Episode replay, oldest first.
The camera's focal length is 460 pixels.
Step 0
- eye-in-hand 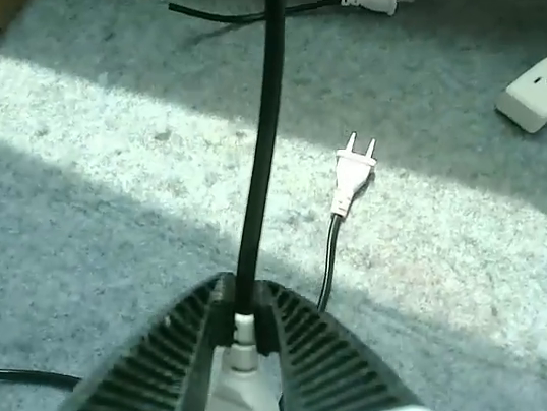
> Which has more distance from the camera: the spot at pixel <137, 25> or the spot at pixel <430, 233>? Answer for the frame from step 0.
the spot at pixel <137, 25>
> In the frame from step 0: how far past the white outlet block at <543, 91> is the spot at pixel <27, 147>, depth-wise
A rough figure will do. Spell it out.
five centimetres
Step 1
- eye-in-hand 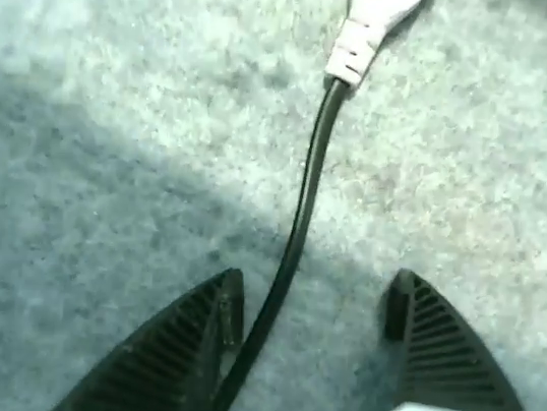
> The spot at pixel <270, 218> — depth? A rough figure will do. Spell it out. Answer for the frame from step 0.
twenty-eight centimetres
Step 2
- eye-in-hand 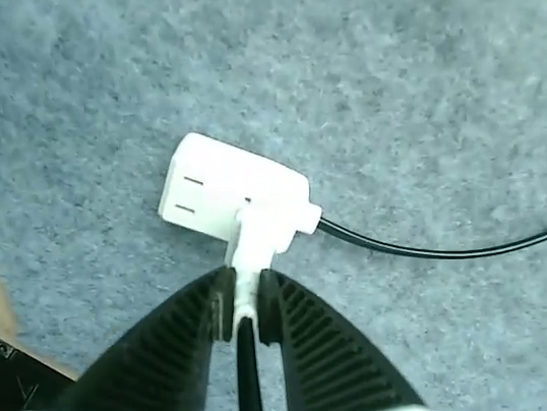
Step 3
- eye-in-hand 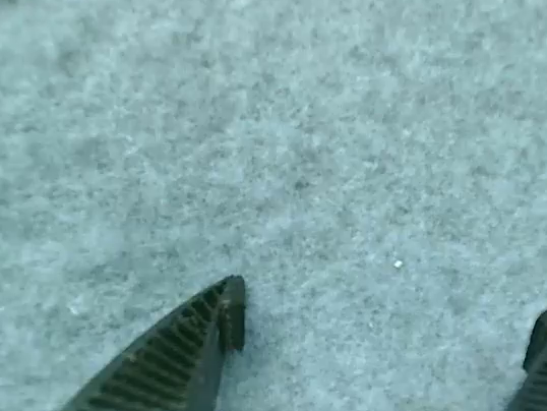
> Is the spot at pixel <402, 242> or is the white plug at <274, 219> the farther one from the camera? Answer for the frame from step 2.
the spot at pixel <402, 242>
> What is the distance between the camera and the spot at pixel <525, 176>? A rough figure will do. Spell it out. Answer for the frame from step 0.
twenty-seven centimetres
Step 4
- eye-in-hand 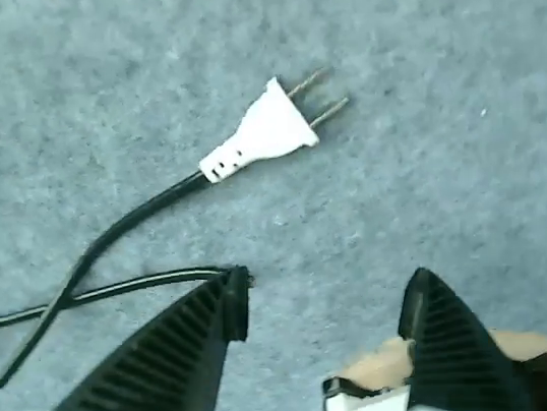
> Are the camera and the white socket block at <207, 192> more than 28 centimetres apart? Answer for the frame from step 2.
no
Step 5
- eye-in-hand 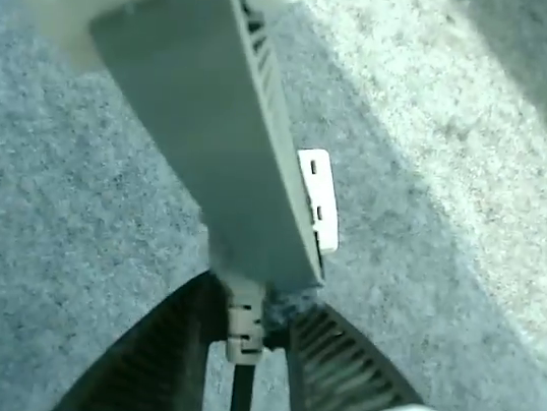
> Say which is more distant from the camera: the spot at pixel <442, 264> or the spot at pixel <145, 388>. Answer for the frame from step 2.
the spot at pixel <442, 264>
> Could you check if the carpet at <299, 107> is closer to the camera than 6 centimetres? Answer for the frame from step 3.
no
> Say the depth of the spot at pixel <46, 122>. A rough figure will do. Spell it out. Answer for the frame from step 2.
seventeen centimetres
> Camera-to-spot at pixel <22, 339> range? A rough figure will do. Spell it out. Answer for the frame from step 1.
eleven centimetres
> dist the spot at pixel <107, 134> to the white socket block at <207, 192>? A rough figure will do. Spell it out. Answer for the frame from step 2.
four centimetres
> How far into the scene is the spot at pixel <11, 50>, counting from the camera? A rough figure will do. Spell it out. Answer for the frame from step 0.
thirty-five centimetres
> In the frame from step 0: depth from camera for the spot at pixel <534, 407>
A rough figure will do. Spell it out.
twenty-three centimetres
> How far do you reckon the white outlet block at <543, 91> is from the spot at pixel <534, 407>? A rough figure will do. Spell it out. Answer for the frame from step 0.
eighteen centimetres
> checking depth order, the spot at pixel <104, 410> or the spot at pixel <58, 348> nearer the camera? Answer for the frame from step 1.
the spot at pixel <104, 410>
